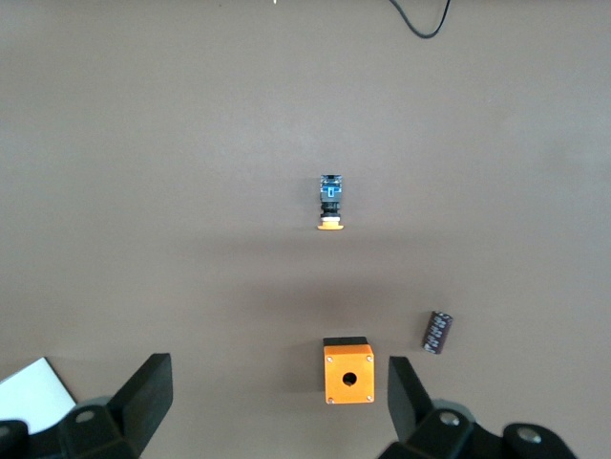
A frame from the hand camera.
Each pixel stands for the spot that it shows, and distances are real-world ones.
* **range point (140, 416) to point (419, 425):** 0.090 m
* **point (129, 74) camera distance:** 0.550 m
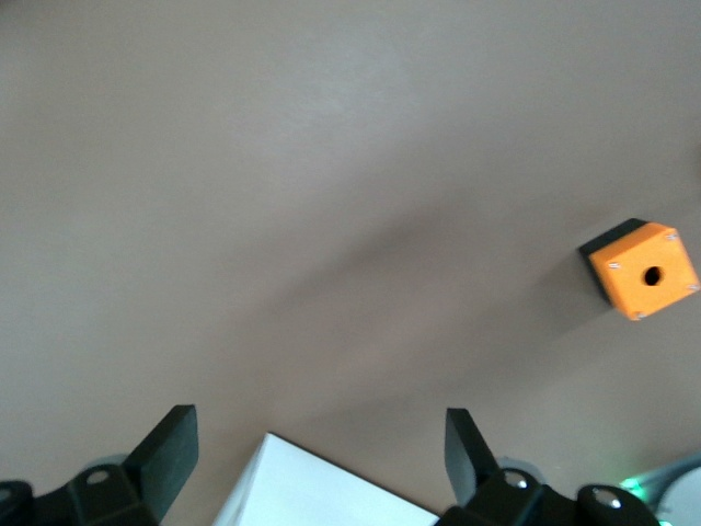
* **range point (381, 242) to point (427, 436):** 0.279 m
* **point (381, 242) camera distance:** 0.496 m
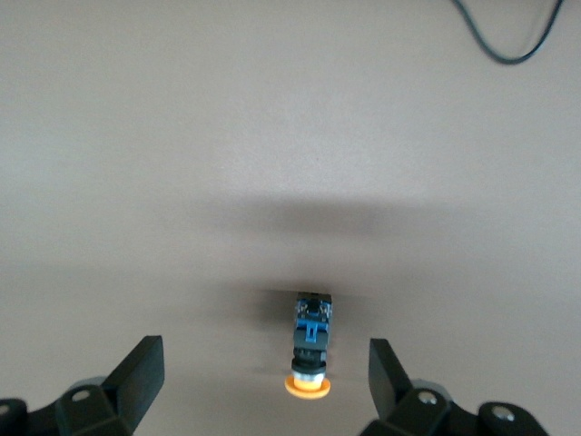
* **range point (548, 163) to point (343, 35):** 0.203 m
* **point (488, 292) camera distance:** 0.304 m
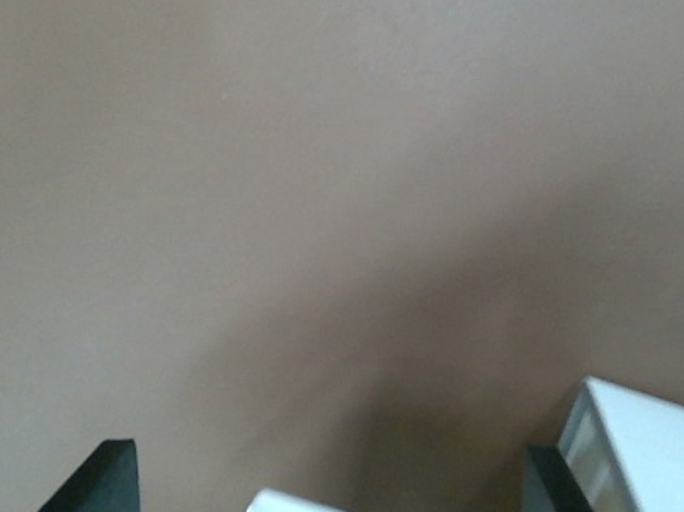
* **range point (324, 295) to point (130, 301):** 0.157 m
* **point (324, 295) camera distance:** 0.500 m
